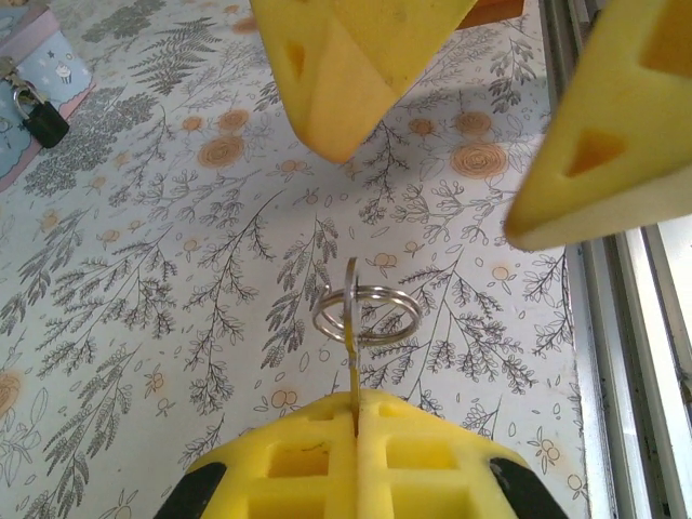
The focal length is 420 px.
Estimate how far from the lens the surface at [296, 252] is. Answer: 10.7 inches
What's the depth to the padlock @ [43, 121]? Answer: 14.7 inches
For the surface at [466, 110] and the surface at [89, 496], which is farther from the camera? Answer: the surface at [466, 110]
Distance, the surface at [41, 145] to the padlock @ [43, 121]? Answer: 0.9 inches
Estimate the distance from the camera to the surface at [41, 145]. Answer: 15.1 inches
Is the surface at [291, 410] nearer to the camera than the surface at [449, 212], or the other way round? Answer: the surface at [291, 410]
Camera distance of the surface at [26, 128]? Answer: 14.5 inches
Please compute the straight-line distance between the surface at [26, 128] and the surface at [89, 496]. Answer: 12.9 inches
